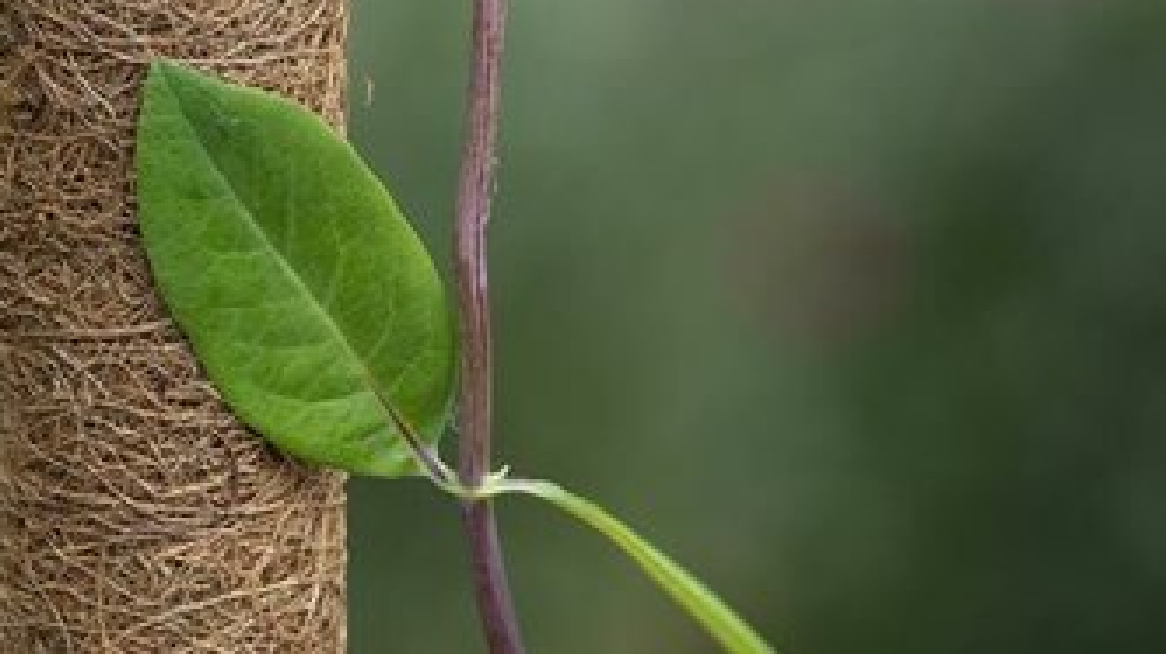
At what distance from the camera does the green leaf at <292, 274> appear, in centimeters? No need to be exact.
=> The depth is 49 cm.
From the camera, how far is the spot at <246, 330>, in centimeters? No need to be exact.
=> Estimated at 49 cm.
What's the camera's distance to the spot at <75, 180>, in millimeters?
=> Looks like 490 mm.
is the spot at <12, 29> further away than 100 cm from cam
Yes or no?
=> No
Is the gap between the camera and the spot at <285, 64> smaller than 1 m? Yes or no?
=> Yes
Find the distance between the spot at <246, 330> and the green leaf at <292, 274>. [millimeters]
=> Roughly 8 mm in a straight line.
